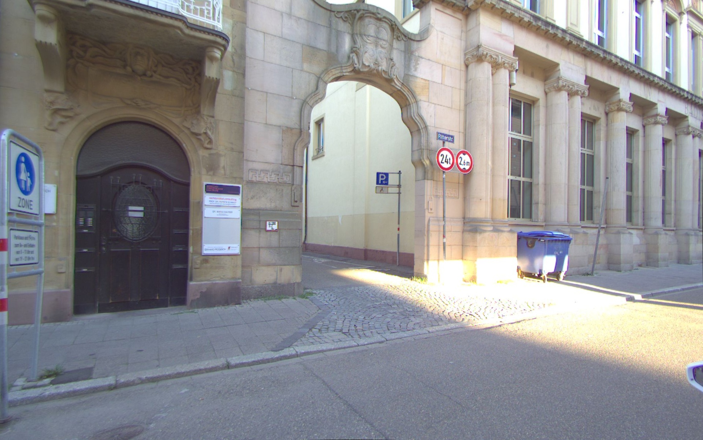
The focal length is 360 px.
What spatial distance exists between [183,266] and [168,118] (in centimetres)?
239

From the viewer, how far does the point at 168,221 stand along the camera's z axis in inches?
243

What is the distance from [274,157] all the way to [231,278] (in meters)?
2.41

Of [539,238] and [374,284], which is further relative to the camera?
[539,238]

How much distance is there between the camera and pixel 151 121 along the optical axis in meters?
5.89

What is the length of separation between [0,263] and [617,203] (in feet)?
53.3

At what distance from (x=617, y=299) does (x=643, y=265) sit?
7321mm

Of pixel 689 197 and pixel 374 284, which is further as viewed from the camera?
pixel 689 197

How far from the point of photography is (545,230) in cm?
986

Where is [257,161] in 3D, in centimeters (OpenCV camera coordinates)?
(-188, -114, 705)

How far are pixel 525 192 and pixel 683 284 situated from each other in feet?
16.1

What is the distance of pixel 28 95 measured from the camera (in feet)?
16.4

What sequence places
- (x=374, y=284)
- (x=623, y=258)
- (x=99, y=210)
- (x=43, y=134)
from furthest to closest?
(x=623, y=258)
(x=374, y=284)
(x=99, y=210)
(x=43, y=134)

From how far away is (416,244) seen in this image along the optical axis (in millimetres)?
9361

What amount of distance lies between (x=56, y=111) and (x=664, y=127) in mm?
21548

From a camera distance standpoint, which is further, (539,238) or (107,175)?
(539,238)

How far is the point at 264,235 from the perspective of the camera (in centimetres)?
702

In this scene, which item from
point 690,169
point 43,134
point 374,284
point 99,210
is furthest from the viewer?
point 690,169

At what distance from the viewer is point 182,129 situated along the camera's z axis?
6.01 metres

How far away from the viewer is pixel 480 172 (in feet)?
31.2

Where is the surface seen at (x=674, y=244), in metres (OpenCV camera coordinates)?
(14.45, 0.94, 16.26)

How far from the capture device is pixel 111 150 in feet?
34.0

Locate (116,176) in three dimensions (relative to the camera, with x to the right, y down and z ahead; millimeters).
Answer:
(-3823, -721, 5811)
